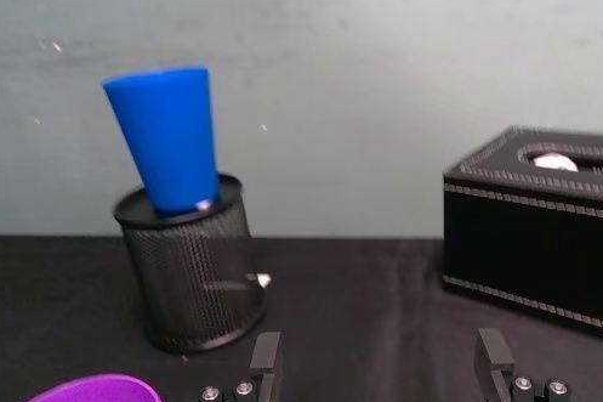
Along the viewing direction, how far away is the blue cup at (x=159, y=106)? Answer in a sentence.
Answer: Looking through the camera, the blue cup at (x=159, y=106) is about 0.270 m away.
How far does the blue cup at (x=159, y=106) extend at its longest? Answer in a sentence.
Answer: Lengthwise, the blue cup at (x=159, y=106) comes in at around 0.094 m.
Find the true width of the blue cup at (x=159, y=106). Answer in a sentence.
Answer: The real width of the blue cup at (x=159, y=106) is roughly 0.049 m.
